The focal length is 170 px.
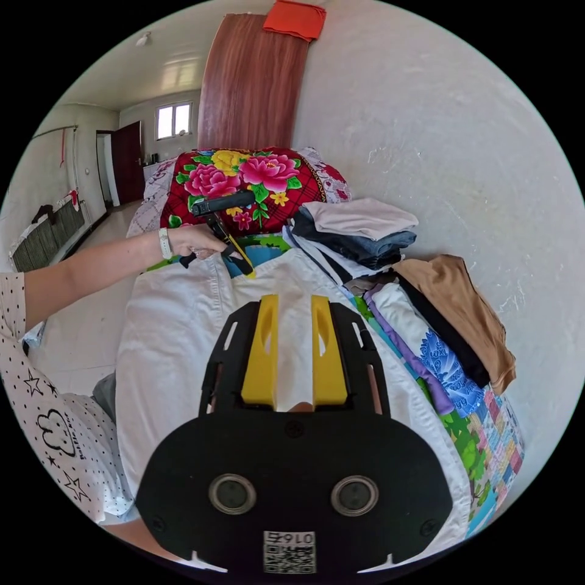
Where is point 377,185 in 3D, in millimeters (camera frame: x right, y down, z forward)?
(445, -620, 754)

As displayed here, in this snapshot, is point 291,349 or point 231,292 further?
point 231,292

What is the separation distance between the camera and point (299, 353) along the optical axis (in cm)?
39.9

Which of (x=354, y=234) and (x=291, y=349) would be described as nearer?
(x=291, y=349)

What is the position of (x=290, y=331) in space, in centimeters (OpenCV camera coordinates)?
(-1.4, 8.1, 43.7)

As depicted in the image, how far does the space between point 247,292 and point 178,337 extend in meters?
0.234

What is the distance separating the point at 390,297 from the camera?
47.7 centimetres

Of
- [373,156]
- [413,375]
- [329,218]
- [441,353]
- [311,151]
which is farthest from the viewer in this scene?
[311,151]

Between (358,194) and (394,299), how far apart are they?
75.4 centimetres

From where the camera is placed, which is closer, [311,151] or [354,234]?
[354,234]

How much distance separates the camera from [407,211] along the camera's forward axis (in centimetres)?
67.2

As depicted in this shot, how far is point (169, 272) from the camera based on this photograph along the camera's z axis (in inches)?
20.47

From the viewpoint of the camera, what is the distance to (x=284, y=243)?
28.78 inches

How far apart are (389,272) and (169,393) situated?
0.805 metres

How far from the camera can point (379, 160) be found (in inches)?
26.62

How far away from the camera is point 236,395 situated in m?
0.060

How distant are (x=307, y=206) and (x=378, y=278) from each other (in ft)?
1.277

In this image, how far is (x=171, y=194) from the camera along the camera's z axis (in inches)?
22.63

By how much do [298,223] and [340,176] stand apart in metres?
0.528

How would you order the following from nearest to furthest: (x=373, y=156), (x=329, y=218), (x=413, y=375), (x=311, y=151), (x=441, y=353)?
(x=441, y=353) → (x=413, y=375) → (x=329, y=218) → (x=373, y=156) → (x=311, y=151)

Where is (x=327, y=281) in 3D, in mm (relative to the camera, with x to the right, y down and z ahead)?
(107, -61, 571)

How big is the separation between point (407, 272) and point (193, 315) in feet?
2.062

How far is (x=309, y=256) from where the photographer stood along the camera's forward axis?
640mm
